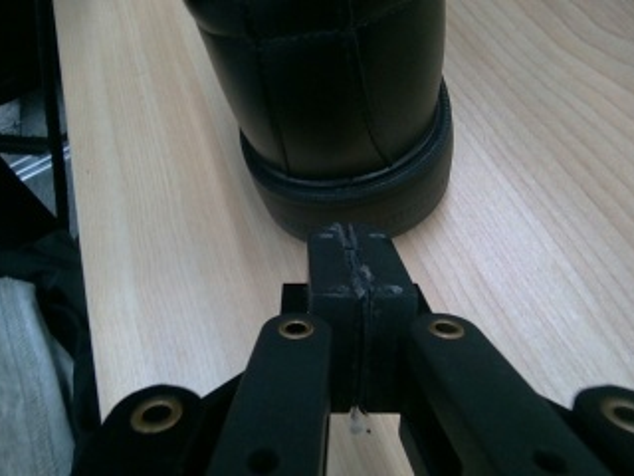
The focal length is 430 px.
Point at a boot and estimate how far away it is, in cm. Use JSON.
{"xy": [327, 64], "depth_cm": 10.5}
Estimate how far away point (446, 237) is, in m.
0.163
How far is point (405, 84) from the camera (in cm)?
11.9
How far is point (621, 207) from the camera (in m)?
0.151
